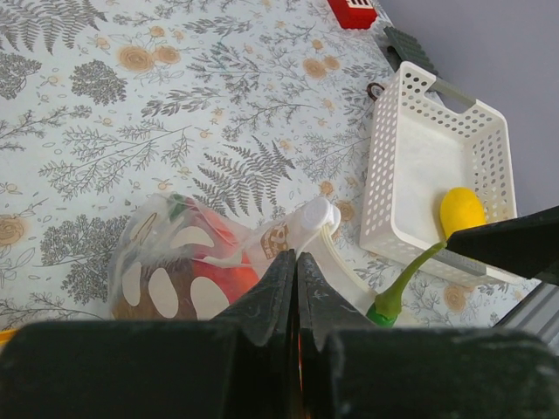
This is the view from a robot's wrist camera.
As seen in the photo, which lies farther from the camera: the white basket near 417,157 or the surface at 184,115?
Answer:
the white basket near 417,157
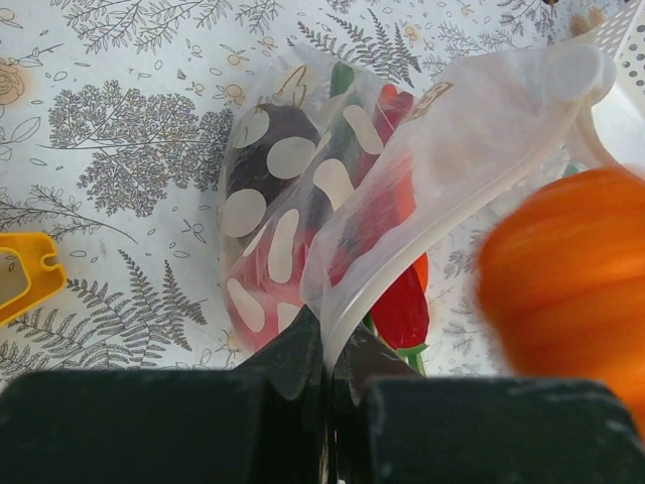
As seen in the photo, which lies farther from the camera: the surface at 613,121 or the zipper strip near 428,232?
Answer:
the surface at 613,121
